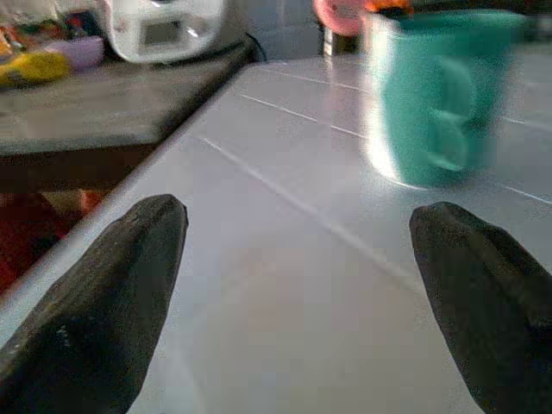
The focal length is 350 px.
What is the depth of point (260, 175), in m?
0.283
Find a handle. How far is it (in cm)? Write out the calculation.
Pixel: (468, 77)
Opposite edges: (453, 171), (468, 58)
Size in the image = √((468 - 453)² + (171 - 58)²) = 114 px
Actual size ≈ 6.0 cm
Distance = focal length × actual size / size in the image = 350 × 6.0 / 114 = 18.4 cm
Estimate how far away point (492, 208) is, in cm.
21.2
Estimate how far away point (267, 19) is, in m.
0.917
